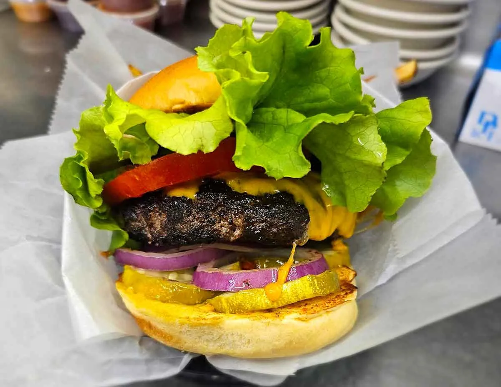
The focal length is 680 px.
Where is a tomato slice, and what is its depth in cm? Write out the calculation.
Pixel: (170, 172)
Opposite edges: (102, 192), (234, 152)
Span in the image = sqrt((234 - 102)**2 + (192 - 152)**2) = 138 px
Actual span ~ 6.3 cm
Distance = focal length * actual span / span in the image = 680 * 6.3 / 138 = 31.0 cm
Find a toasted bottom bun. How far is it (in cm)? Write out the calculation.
Pixel: (246, 327)
Opposite edges: (138, 323), (352, 325)
Span in the image = sqrt((352 - 138)**2 + (325 - 323)**2) = 214 px
Actual span ~ 9.9 cm
Distance = focal length * actual span / span in the image = 680 * 9.9 / 214 = 31.5 cm
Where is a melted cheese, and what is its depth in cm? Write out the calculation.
Pixel: (299, 193)
Opposite edges: (168, 188), (355, 217)
Span in the image = sqrt((355 - 168)**2 + (217 - 188)**2) = 189 px
Actual span ~ 8.9 cm
Distance = focal length * actual span / span in the image = 680 * 8.9 / 189 = 32.0 cm
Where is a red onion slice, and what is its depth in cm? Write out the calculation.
Pixel: (256, 274)
Opposite edges: (193, 283), (327, 263)
Span in the image = sqrt((327 - 193)**2 + (283 - 263)**2) = 135 px
Actual span ~ 6.3 cm
Distance = focal length * actual span / span in the image = 680 * 6.3 / 135 = 31.7 cm
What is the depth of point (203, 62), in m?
0.288
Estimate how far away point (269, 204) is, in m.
0.316
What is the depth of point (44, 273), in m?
0.346
